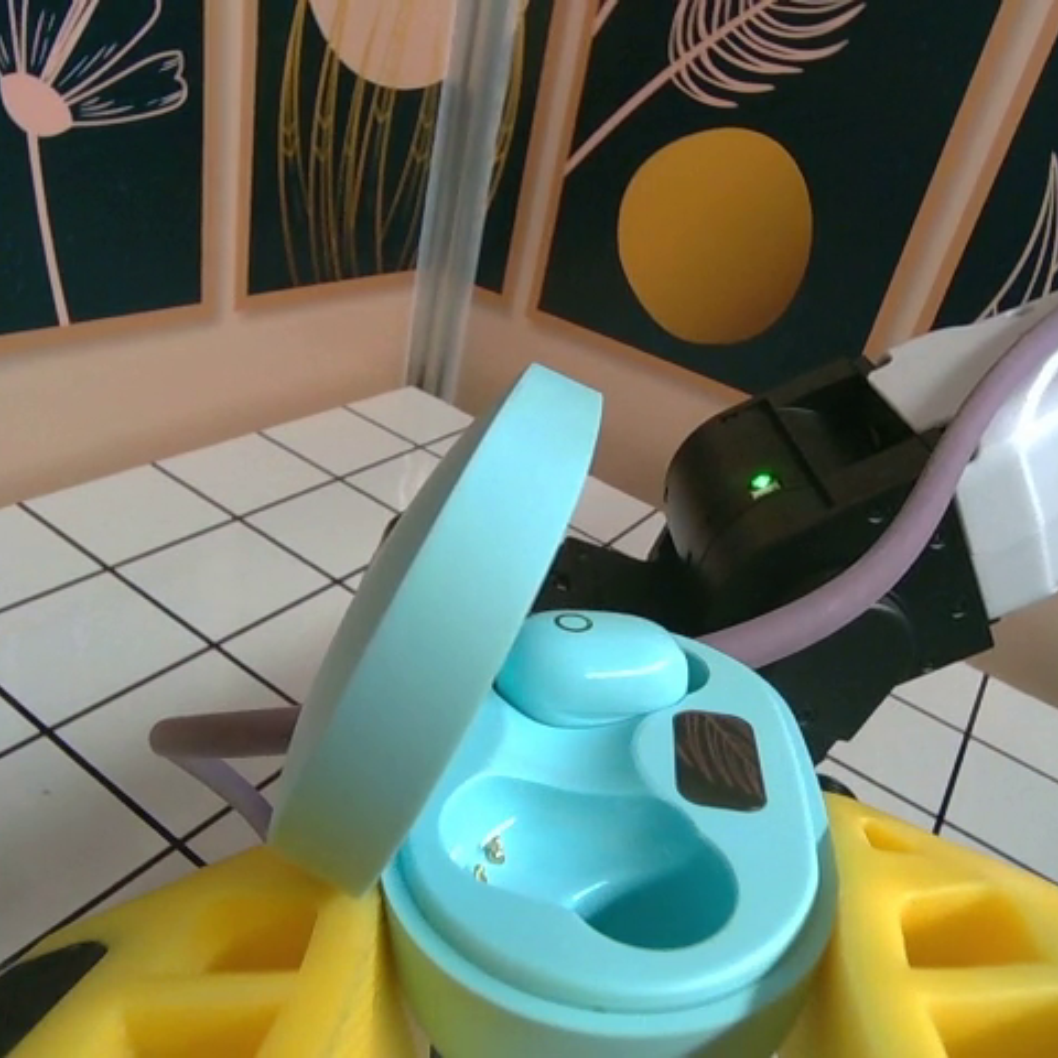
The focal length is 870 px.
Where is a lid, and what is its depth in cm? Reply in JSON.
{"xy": [444, 600], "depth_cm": 6.7}
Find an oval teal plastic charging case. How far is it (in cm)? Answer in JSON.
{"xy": [576, 794], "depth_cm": 8.1}
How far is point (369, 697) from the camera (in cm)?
6.5
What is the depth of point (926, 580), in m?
0.201
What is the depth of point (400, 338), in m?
0.885
